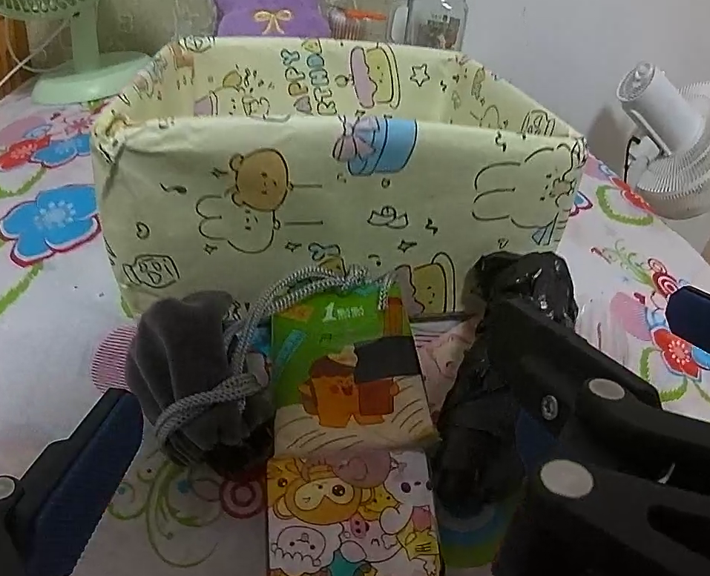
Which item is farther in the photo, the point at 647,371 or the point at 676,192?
the point at 676,192

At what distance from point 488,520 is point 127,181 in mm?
177

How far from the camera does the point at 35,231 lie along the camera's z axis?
241mm

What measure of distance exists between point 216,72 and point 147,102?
0.285ft

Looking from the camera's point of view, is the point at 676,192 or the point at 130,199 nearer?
the point at 130,199

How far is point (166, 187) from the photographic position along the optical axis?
0.146m

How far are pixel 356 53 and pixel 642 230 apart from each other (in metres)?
0.269

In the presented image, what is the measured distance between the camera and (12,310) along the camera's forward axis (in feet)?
0.630

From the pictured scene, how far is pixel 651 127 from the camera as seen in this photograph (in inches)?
24.93

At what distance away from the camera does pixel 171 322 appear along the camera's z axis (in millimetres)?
139

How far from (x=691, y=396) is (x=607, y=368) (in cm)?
18.8

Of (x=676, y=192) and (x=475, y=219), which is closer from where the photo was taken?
(x=475, y=219)

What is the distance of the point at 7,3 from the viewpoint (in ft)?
0.978

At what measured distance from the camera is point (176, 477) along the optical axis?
148 millimetres

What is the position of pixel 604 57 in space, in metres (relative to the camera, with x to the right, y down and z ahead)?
(0.485, -0.429, 0.697)

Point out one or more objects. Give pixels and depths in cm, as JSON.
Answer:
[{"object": "grey velvety drawstring pouch", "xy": [193, 382], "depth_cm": 13.4}]

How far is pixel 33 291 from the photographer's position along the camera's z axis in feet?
0.670

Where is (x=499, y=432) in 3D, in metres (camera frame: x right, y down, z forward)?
(0.048, 0.048, 0.141)
